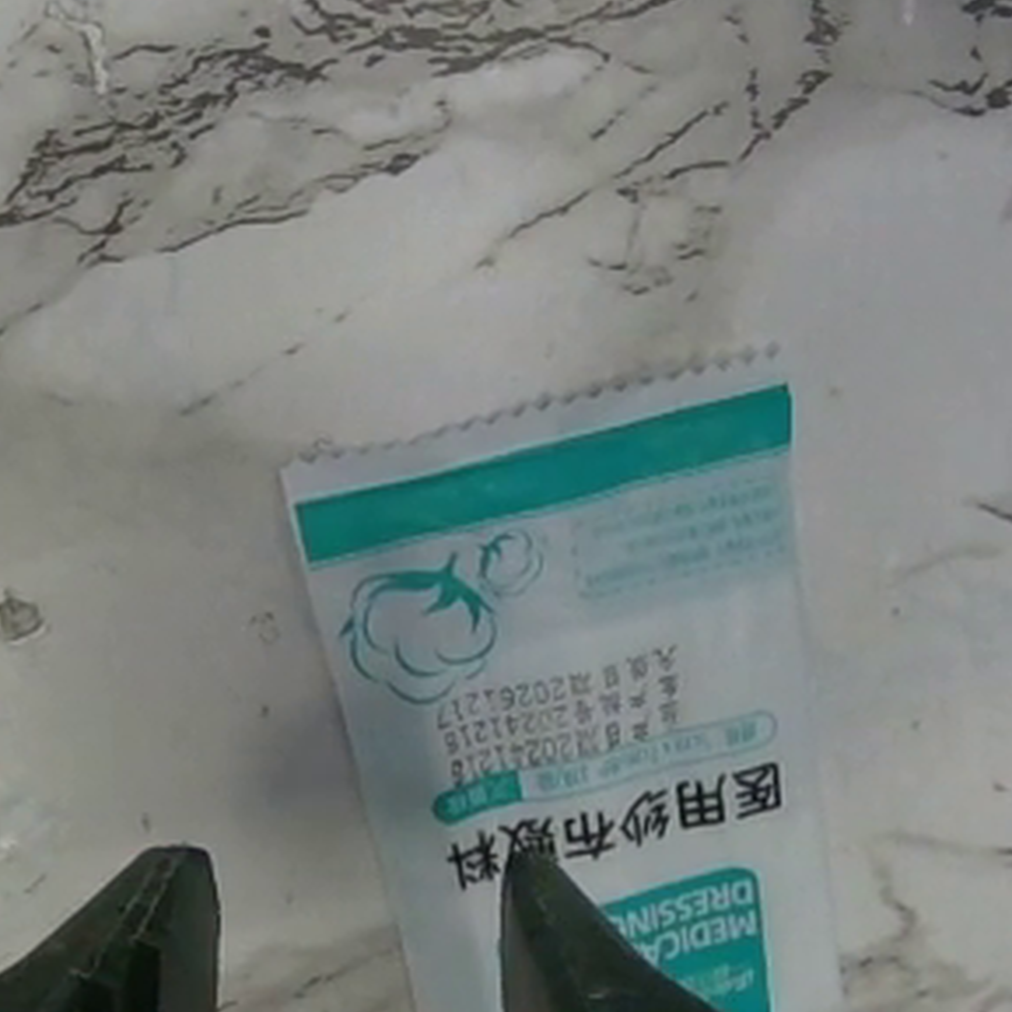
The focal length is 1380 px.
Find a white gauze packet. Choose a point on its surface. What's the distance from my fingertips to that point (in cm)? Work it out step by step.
Where the fingertips would meet: pixel (352, 890), depth ≈ 14.9 cm
White gauze packet: pixel (555, 593), depth ≈ 16.6 cm
Ahead = object depth - fingertip depth = 16.6 - 14.9 = 1.7 cm
Right of the fingertips ≈ 2.4 cm
Down from the fingertips ≈ -3.4 cm
Total distance = √(ahead² + right² + down²) = √(1.7² + 2.4² + (-3.4)²) = 4.5 cm
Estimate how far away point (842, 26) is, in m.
0.146
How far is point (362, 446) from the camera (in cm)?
15.6
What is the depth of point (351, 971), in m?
0.182
